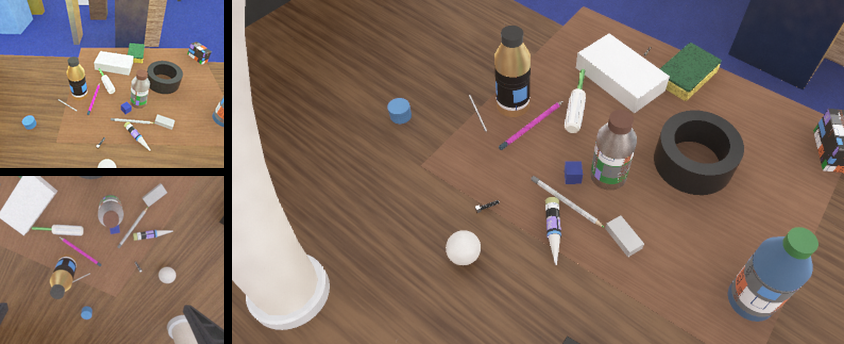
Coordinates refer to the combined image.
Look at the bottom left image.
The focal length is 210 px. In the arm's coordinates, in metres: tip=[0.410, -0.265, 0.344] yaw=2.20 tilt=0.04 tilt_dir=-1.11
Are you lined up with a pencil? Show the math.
Pencil: at (132, 228)
Spot straight below the gripper: (104, 189)
Error right in the picture ≈ 0.071 m
Error up in the picture ≈ -0.088 m
Picture right, in the arm's axes = (cos(yaw), sin(yaw)) = (cos(2.20), sin(2.20)) = (-0.589, 0.808)
Picture up, in the arm's axes = (-sin(yaw), cos(yaw)) = (-0.808, -0.589)
Move = error right × picture right + error up × picture up = 0.071 × (-0.589, 0.808) + (-0.088) × (-0.808, -0.589) = (0.029, 0.109) m
New position = tip + move = (0.410, -0.265) + (0.029, 0.109) = (0.439, -0.156) m
Length of the move = √(0.029² + 0.109²) = 0.113 m
Lined up (within 0.02 m)? 0.113 ≥ 0.02, so no
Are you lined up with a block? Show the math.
Block: at (115, 229)
Spot straight below the gripper: (104, 189)
Error right in the picture ≈ 0.029 m
Error up in the picture ≈ -0.088 m
Picture right, in the arm's axes = (cos(yaw), sin(yaw)) = (cos(2.20), sin(2.20)) = (-0.589, 0.808)
Picture up, in the arm's axes = (-sin(yaw), cos(yaw)) = (-0.808, -0.589)
Move = error right × picture right + error up × picture up = 0.029 × (-0.589, 0.808) + (-0.088) × (-0.808, -0.589) = (0.054, 0.075) m
New position = tip + move = (0.410, -0.265) + (0.054, 0.075) = (0.464, -0.190) m
Length of the move = √(0.054² + 0.075²) = 0.092 m
Lined up (within 0.02 m)? 0.092 ≥ 0.02, so no
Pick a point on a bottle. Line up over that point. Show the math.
Bottle: at (110, 211)
Spot straight below the gripper: (104, 189)
Error right in the picture ≈ 0.014 m
Error up in the picture ≈ -0.021 m
Picture right, in the arm's axes = (cos(yaw), sin(yaw)) = (cos(2.20), sin(2.20)) = (-0.589, 0.808)
Picture up, in the arm's axes = (-sin(yaw), cos(yaw)) = (-0.808, -0.589)
Move = error right × picture right + error up × picture up = 0.014 × (-0.589, 0.808) + (-0.021) × (-0.808, -0.589) = (0.009, 0.024) m
New position = tip + move = (0.410, -0.265) + (0.009, 0.024) = (0.419, -0.241) m
Length of the move = √(0.009² + 0.024²) = 0.026 m
Lined up before the move (within 0.02 m)? 0.026 ≥ 0.02, so no
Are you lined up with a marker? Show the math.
Marker: at (149, 234)
Spot straight below the gripper: (104, 189)
Error right in the picture ≈ 0.112 m
Error up in the picture ≈ -0.100 m
Picture right, in the arm's axes = (cos(yaw), sin(yaw)) = (cos(2.20), sin(2.20)) = (-0.589, 0.808)
Picture up, in the arm's axes = (-sin(yaw), cos(yaw)) = (-0.808, -0.589)
Move = error right × picture right + error up × picture up = 0.112 × (-0.589, 0.808) + (-0.100) × (-0.808, -0.589) = (0.015, 0.149) m
New position = tip + move = (0.410, -0.265) + (0.015, 0.149) = (0.425, -0.116) m
Length of the move = √(0.015² + 0.149²) = 0.150 m
Lined up (within 0.02 m)? 0.150 ≥ 0.02, so no
